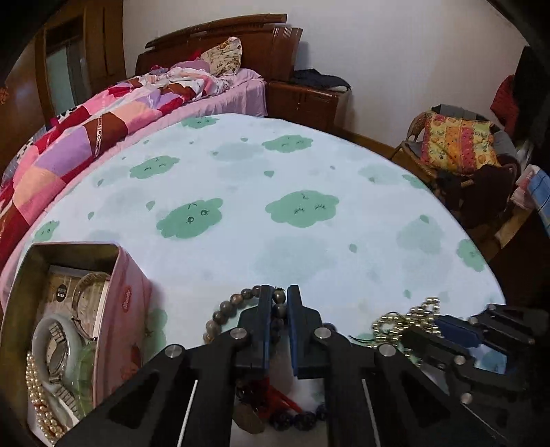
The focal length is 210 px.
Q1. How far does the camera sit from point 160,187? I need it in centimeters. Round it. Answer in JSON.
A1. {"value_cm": 21}

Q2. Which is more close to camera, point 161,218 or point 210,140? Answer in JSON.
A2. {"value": "point 161,218"}

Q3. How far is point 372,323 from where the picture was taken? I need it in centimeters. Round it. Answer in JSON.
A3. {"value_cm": 13}

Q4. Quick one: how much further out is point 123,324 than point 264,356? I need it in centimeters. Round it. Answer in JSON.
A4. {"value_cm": 2}

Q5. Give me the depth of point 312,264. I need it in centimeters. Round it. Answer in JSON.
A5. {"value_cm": 16}

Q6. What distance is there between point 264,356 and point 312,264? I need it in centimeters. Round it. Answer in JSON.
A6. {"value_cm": 10}

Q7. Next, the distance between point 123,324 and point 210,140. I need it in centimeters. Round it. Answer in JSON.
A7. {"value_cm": 26}

